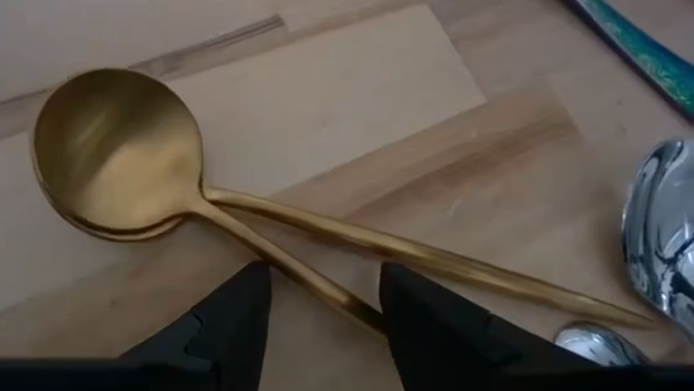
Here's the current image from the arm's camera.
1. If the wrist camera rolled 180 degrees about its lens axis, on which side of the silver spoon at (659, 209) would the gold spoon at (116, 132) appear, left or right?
right
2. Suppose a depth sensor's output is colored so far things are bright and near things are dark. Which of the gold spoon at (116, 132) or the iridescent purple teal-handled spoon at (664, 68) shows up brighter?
the iridescent purple teal-handled spoon
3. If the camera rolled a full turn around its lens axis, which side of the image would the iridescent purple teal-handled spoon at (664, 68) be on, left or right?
right
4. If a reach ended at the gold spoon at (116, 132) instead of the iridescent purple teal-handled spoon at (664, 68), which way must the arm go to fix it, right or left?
right
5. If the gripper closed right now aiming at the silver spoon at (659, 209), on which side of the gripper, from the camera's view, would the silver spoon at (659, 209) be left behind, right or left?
right
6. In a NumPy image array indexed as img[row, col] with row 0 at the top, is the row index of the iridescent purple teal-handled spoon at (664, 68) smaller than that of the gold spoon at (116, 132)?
yes
